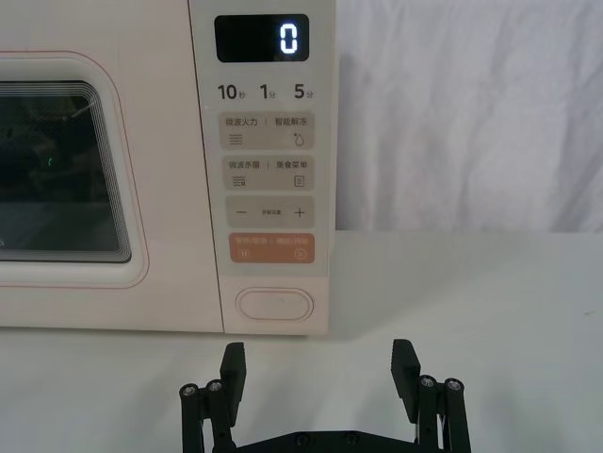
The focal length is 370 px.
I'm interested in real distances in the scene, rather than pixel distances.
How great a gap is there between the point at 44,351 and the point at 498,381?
34.1 cm

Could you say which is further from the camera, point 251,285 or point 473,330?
point 473,330

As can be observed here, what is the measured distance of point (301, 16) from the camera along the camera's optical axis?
0.202m

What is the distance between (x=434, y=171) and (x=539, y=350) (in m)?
0.321

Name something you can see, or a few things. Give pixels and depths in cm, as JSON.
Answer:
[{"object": "button", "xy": [274, 304], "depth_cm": 27.6}, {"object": "orange key", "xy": [271, 251], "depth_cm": 25.8}]

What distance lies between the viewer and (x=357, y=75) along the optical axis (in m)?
0.508

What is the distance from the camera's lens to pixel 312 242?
0.254m

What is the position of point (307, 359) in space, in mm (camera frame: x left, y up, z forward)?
(-5, -99, 282)

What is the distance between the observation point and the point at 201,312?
0.282 meters

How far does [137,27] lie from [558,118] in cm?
54.4

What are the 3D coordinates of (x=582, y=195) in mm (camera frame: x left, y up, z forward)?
(-421, 49, 549)

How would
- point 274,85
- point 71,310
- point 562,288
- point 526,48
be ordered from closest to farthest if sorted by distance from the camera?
point 274,85, point 71,310, point 562,288, point 526,48

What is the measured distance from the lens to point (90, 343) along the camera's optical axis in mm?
293

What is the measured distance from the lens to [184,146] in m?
0.233

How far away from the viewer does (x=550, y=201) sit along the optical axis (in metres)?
0.556

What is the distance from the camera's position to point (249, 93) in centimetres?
21.9

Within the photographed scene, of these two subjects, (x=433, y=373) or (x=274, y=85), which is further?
(x=433, y=373)
